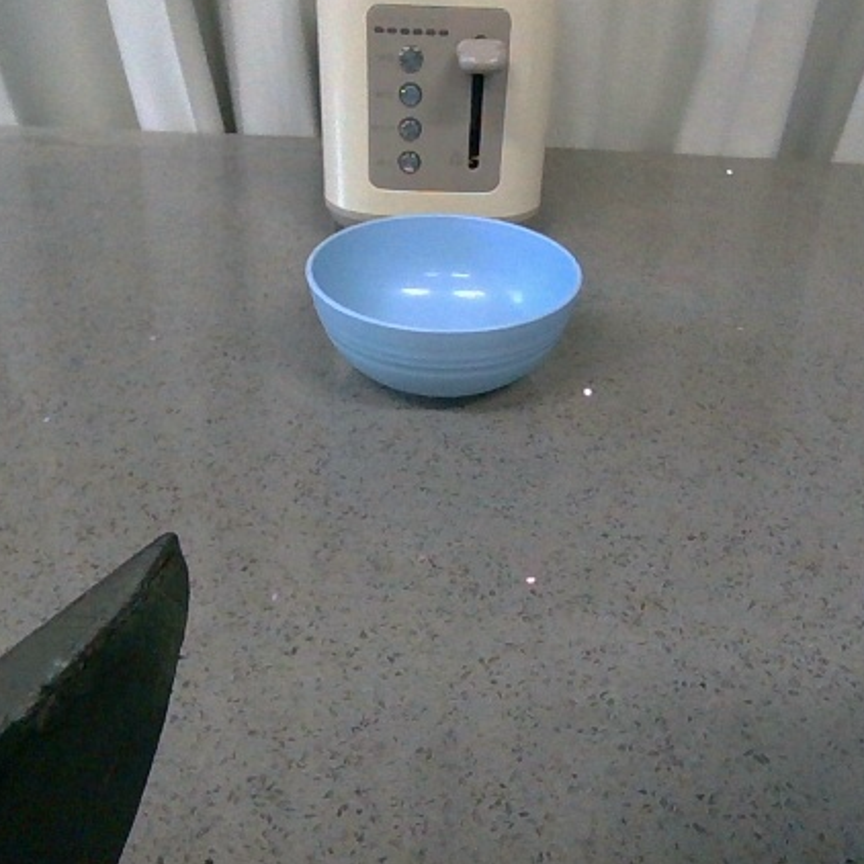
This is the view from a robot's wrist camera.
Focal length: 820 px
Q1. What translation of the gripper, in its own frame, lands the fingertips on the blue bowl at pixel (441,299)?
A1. Left: 1.0 centimeters, down: 11.8 centimeters, forward: 35.4 centimeters

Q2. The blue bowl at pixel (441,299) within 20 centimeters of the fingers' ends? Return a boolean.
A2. False

